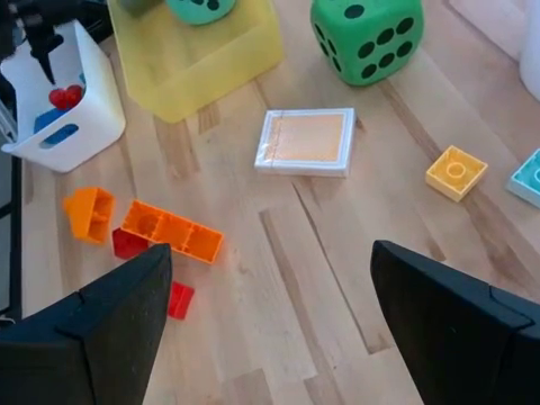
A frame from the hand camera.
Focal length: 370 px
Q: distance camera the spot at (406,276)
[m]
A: Somewhere near 0.089 metres.
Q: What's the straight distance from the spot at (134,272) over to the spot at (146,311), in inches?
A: About 0.4 inches apart.
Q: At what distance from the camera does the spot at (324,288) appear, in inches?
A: 12.7 inches or so.
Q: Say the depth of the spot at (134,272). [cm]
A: I'd estimate 8.2 centimetres.
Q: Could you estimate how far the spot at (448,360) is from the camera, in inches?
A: The spot at (448,360) sits about 3.0 inches away.
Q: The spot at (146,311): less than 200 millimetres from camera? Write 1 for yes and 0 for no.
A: 1
